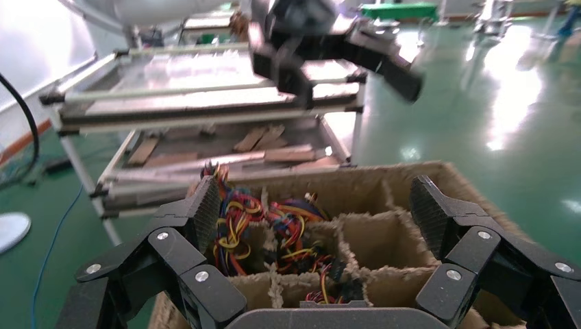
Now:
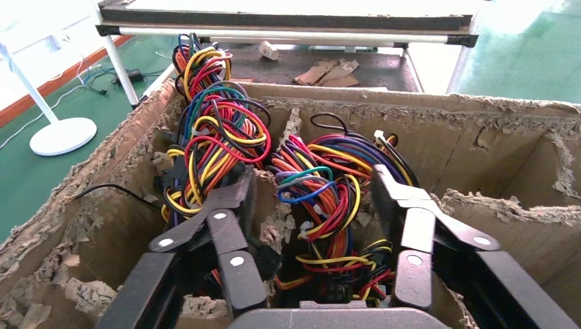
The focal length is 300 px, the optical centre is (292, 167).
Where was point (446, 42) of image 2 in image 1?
[344, 110]
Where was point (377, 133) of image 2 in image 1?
[306, 195]
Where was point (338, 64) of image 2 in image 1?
[268, 130]
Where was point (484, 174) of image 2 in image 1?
[362, 203]
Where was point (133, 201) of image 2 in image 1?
hidden
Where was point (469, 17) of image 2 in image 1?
[355, 94]
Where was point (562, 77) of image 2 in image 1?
[439, 112]
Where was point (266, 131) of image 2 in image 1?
[260, 203]
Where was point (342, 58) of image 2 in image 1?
[270, 123]
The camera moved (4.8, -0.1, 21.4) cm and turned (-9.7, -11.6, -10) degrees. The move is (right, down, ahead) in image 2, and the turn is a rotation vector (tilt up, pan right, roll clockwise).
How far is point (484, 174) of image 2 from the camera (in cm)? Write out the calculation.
Same point in image 1: (362, 203)
Lens distortion: small
Without the rotation = (362, 203) rotated by (9.7, 11.6, 10) degrees = (425, 171)
Disparity in x = 425 - 484 = -59 px
Pixels from centre = 425 - 292 = 133 px
Depth = (focal length * move right - pixels from centre * move ahead) / disparity = (300 * 4.8 - 133 * 21.4) / (-59) = (1440 - 2846.2) / (-59) = -1406.2 / (-59) = 23.8 cm
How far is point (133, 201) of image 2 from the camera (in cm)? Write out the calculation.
Same point in image 1: hidden, so can't triangulate
Estimated depth: about 19.0 cm
